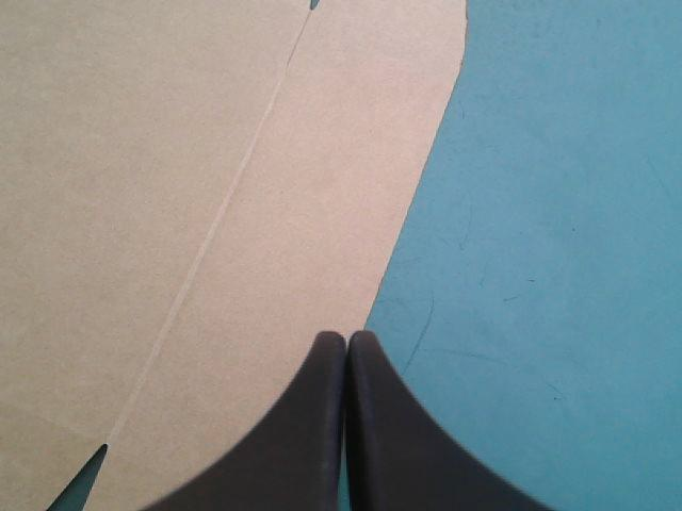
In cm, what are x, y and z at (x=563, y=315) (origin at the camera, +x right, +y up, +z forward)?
(12.5, -4.7, 29.6)

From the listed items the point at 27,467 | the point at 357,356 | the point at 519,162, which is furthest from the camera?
the point at 519,162

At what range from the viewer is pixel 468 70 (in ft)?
1.083

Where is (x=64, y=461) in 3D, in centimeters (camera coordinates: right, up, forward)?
(-13.7, -11.5, 26.4)

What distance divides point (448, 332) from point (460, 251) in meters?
0.047

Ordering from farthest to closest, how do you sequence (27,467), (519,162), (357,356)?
(519,162)
(27,467)
(357,356)

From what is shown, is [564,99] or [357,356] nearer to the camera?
[357,356]

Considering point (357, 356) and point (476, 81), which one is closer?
point (357, 356)

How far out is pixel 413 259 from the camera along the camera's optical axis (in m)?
0.300

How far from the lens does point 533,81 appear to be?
0.330 meters

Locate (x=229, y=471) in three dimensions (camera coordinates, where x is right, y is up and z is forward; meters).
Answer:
(-0.014, -0.030, 0.067)

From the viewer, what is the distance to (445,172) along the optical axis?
0.313m

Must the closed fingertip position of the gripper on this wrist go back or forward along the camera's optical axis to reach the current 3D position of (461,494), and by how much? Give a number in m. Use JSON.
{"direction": "back", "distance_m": 0.060}

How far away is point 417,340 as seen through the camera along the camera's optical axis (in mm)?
289

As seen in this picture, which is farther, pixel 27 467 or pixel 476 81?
pixel 476 81

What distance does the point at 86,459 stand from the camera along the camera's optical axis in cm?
26.5

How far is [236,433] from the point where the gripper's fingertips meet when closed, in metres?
0.172

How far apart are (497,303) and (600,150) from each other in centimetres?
11.6

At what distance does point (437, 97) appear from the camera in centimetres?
32.4

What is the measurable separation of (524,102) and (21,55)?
0.998ft

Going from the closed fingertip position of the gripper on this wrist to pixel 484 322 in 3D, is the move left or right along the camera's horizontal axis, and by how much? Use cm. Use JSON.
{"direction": "right", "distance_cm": 7.9}

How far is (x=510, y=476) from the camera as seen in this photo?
10.81 inches

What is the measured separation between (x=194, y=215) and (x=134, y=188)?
0.037m

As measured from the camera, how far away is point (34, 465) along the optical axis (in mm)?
262

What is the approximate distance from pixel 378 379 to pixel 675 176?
30.1cm

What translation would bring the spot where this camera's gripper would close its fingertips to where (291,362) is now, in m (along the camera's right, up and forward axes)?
(-0.027, -0.038, 0.159)

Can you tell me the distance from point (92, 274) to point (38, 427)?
8.0 cm
